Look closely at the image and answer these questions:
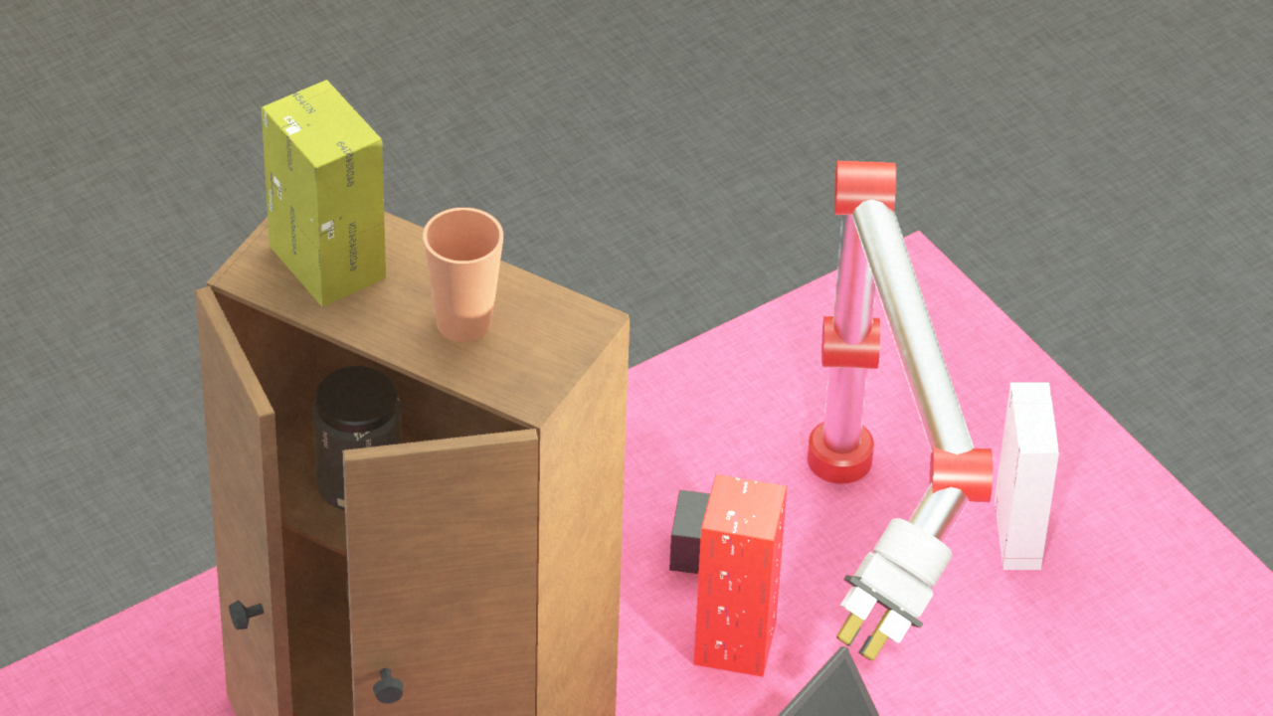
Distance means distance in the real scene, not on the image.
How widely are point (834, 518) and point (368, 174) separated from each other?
0.876 metres

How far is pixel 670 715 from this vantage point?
152.07 inches

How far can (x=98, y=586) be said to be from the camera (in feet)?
15.623

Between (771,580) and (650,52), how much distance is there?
5.890ft

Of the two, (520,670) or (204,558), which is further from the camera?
(204,558)

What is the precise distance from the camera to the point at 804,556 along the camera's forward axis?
401.2cm

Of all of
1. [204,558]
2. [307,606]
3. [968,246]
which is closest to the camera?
[307,606]

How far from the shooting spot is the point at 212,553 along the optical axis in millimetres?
4803

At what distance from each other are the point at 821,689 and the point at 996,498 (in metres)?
0.462

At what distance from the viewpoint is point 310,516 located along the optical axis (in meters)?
3.646

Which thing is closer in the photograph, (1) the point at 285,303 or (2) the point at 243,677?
(1) the point at 285,303

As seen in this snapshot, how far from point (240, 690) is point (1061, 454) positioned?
0.925 metres

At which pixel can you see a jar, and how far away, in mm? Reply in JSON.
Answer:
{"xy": [351, 423], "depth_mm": 3562}

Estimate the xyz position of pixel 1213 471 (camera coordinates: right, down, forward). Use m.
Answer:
(0.732, 0.144, 4.941)

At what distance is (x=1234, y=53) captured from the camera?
18.038ft

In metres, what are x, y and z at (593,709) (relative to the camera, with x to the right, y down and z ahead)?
(-0.042, 0.341, 3.773)

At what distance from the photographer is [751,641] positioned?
12.676 ft

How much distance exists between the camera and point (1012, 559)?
13.101ft
